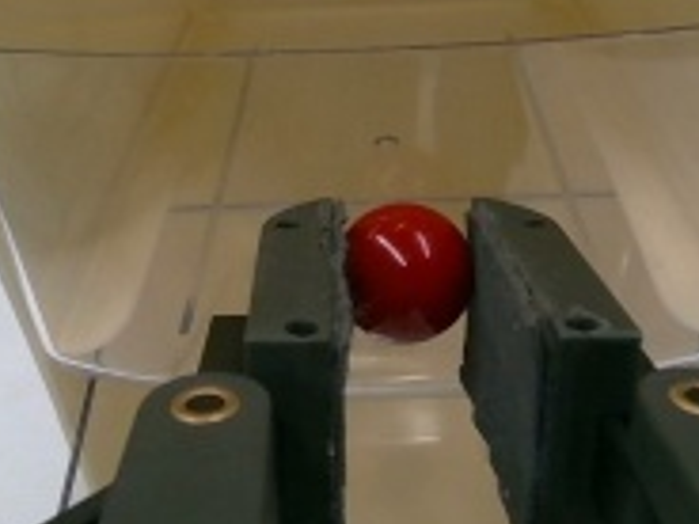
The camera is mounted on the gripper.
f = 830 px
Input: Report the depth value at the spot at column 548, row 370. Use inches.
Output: Looks like 3 inches.
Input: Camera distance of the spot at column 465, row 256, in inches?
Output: 4 inches from the camera.
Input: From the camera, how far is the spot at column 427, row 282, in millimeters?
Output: Depth: 97 millimeters.
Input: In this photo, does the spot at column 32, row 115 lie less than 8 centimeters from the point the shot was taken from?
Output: no
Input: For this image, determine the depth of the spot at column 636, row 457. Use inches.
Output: About 3 inches from the camera.
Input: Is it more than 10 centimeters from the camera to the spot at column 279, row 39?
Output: yes
